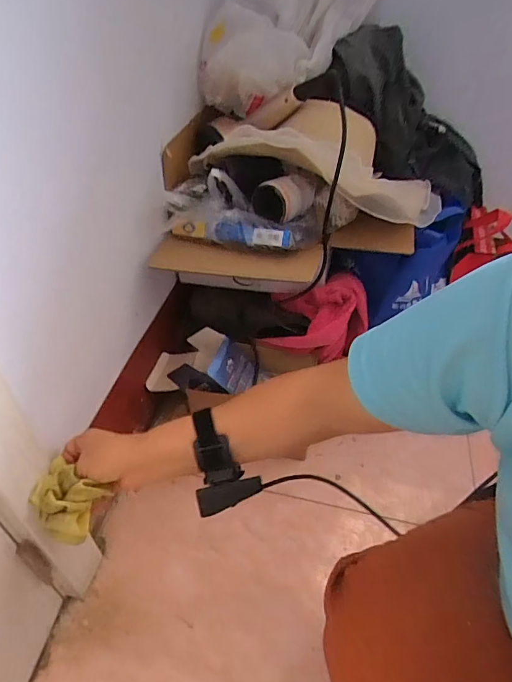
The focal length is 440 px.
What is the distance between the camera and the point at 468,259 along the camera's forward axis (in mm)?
804

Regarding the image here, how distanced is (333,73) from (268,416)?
0.53 metres

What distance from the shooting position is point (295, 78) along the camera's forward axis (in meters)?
0.67

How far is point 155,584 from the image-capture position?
656 millimetres

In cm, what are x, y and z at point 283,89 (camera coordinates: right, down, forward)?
(4.2, -38.2, 67.3)

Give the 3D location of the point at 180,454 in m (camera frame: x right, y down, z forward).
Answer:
(-0.077, 0.116, 0.451)

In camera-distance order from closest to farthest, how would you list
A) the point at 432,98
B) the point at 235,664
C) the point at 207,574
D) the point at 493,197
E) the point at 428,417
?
the point at 428,417 < the point at 235,664 < the point at 207,574 < the point at 432,98 < the point at 493,197

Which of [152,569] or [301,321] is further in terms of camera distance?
[301,321]

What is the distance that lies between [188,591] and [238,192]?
593mm

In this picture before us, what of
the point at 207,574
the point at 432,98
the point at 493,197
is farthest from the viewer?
the point at 493,197

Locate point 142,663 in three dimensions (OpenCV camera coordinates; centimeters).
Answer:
(-15.2, 43.2, 59.3)

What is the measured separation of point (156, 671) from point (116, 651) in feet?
0.20

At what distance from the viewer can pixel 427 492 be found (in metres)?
0.76

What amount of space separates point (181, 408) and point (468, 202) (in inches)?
26.81

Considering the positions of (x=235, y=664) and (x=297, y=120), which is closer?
(x=235, y=664)

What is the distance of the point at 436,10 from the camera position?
686 millimetres

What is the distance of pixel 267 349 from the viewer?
0.79 metres

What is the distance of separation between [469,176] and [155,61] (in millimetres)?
597

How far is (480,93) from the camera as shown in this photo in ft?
2.54

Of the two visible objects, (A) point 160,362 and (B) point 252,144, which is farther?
(A) point 160,362

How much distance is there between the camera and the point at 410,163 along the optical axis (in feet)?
2.62

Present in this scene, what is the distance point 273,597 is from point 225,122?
756 mm

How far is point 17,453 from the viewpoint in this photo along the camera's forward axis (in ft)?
1.44
